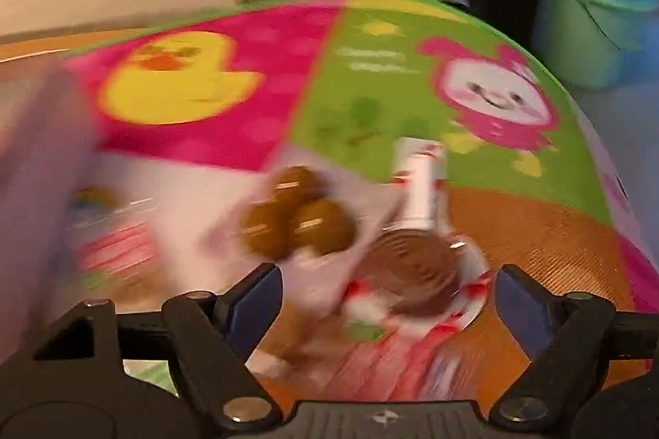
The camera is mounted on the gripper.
(1) Reading the photo right to left like a line of Arabic text, do you come to the box at (18, 194) after or before the photo's centre?
Solution: after
(2) Would the NumPy slice img[:, :img.shape[1] // 2] include the part of the box at (18, 194)?
Solution: yes
